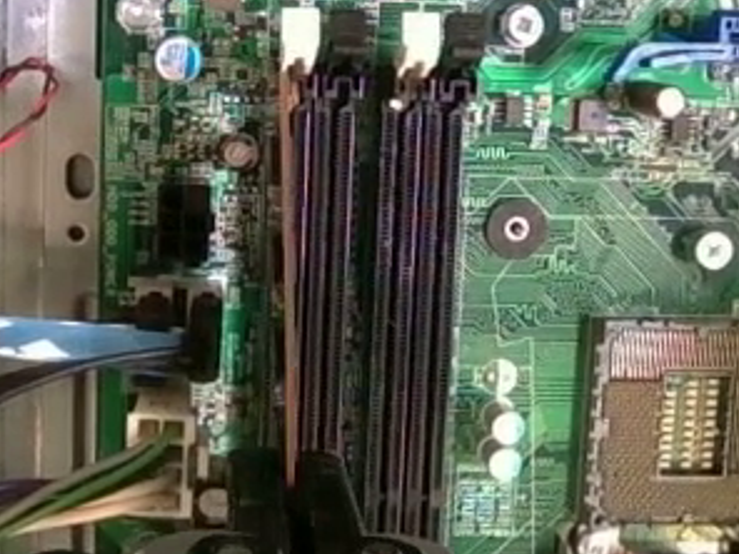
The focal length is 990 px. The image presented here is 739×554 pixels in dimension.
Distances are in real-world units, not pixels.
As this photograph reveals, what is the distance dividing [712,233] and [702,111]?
0.078 ft

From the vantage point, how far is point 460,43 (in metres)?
0.171

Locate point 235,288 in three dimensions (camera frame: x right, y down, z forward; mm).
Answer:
(-25, 2, 186)

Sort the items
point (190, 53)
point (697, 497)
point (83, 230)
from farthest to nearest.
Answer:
point (697, 497), point (83, 230), point (190, 53)

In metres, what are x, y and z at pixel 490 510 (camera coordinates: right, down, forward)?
(0.023, 0.046, 0.208)

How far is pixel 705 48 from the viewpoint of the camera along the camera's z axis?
0.188 metres

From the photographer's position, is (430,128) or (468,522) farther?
(468,522)

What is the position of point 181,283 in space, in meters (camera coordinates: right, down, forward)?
(-0.035, 0.001, 0.182)

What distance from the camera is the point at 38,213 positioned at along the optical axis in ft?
0.626

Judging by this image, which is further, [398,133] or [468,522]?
[468,522]

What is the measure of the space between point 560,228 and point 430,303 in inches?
1.19

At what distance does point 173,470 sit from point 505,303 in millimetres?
73

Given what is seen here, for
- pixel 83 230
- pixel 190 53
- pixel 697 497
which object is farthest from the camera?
pixel 697 497

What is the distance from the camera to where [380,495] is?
192 millimetres

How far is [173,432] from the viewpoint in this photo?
0.569ft

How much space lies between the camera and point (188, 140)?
18.2cm

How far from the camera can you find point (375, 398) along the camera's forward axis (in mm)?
193

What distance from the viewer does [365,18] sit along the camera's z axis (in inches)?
6.63

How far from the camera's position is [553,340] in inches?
8.01

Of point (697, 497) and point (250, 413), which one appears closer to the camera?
point (250, 413)

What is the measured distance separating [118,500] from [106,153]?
6.4cm

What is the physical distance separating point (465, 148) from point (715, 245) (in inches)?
2.05

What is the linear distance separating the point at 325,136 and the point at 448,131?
2.3cm
